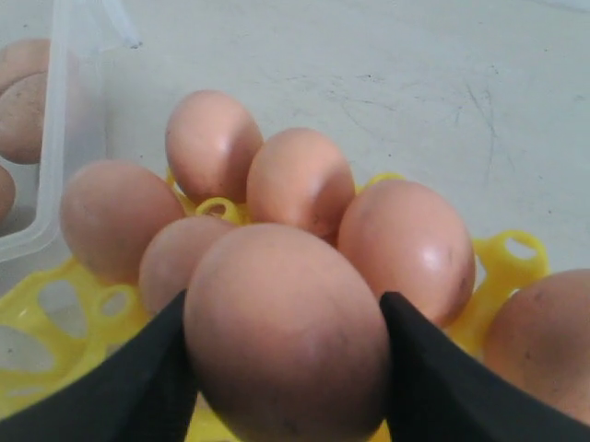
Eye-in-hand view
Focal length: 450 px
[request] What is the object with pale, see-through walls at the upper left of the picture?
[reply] It is a translucent plastic container.
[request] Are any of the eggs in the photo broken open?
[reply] No, none of the visible eggs is broken open.
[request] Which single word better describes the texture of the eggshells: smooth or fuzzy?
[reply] Smooth
[request] Is it more than 50 millimeters from the camera to the spot at pixel <261, 279>? Write 1 for yes and 0 for no.
[reply] 1
